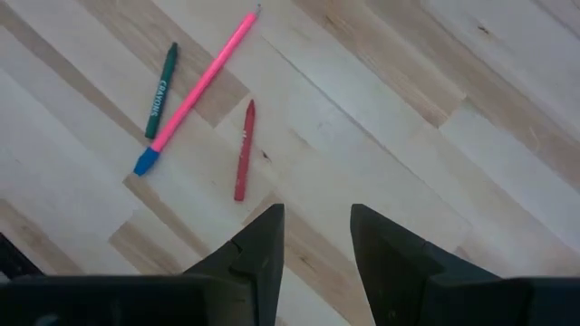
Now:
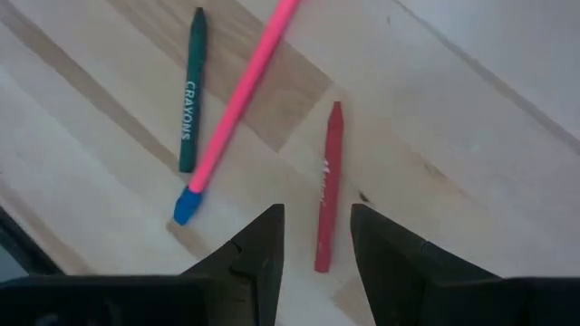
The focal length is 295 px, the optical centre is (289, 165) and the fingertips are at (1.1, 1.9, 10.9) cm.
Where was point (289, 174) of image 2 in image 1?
[220, 140]
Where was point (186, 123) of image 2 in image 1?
[156, 105]
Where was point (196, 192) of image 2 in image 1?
[156, 151]
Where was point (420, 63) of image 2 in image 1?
[297, 87]
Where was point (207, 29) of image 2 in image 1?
[177, 55]
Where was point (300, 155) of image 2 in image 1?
[228, 130]
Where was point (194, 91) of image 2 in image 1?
[164, 87]
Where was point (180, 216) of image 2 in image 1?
[140, 169]
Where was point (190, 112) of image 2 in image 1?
[160, 99]
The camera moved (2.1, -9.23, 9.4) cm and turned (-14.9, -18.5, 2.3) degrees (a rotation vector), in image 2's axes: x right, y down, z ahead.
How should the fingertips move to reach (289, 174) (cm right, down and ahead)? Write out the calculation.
Same point in image 1: (220, 140)
Lens distortion: small
With the camera's turn undone = (220, 140) rotated by (14.9, 18.5, -2.3) degrees = (313, 61)
Disparity in y = 61 - 174 = -113 px
Pixels from centre = 61 - 165 = -104 px
Depth = (focal length * move down - pixels from centre * move ahead) / disparity = (295 * (-9.23) - (-104) * 9.4) / (-113) = (-2722.85 - (-977.6)) / (-113) = -1745.25 / (-113) = 15.4 cm
Right of the camera = (x - centre x) * depth / focal length = (289 - 289) * 15.4 / 295 = 0.0 cm
Down from the camera = (y - centre y) * depth / focal length = (174 - 165) * 15.4 / 295 = 0.5 cm
From the fingertips = (right, down, depth) - fingertips = (0.0, 0.5, 15.4) - (1.1, 1.9, 10.9) = (-1.1, -1.4, 4.5) cm
Between the fingers? no
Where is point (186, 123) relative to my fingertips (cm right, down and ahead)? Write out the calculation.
Same point in image 1: (156, 105)
Lens distortion: small
With the camera's turn undone = (156, 105) rotated by (14.9, 18.5, -2.3) degrees = (249, 32)
Disparity in y = 32 - 123 = -91 px
Pixels from centre = 32 - 165 = -133 px
Depth = (focal length * move down - pixels from centre * move ahead) / disparity = (295 * (-9.23) - (-133) * 9.4) / (-91) = (-2722.85 - (-1250.2)) / (-91) = -1472.65 / (-91) = 16.2 cm
Right of the camera = (x - centre x) * depth / focal length = (186 - 289) * 16.2 / 295 = -5.7 cm
Down from the camera = (y - centre y) * depth / focal length = (123 - 165) * 16.2 / 295 = -2.3 cm
From the fingertips = (right, down, depth) - fingertips = (-5.7, -2.3, 16.2) - (1.1, 1.9, 10.9) = (-6.8, -4.2, 5.3) cm
Between the fingers? no
